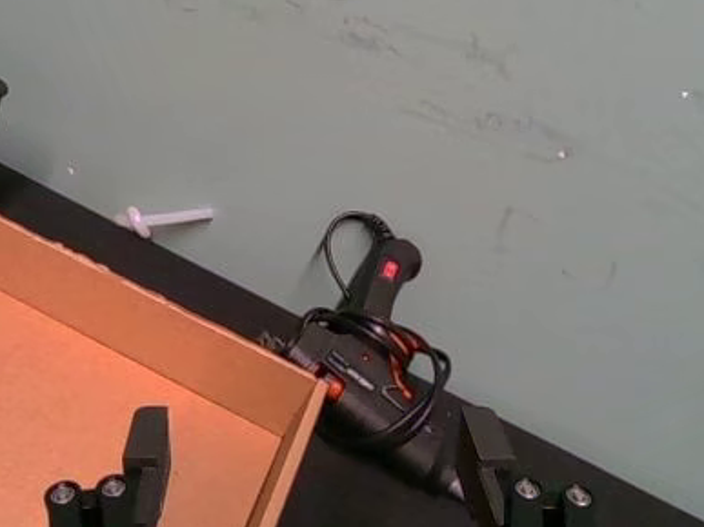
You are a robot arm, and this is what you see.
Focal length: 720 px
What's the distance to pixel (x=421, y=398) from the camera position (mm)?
365 mm.
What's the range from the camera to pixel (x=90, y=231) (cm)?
42.9 cm.
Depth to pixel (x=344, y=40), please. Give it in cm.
38.2 cm.
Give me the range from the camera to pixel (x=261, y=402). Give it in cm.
34.5 cm.
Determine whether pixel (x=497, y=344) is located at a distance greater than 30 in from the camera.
No.
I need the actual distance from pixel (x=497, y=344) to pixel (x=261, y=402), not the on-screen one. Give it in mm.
157 mm.
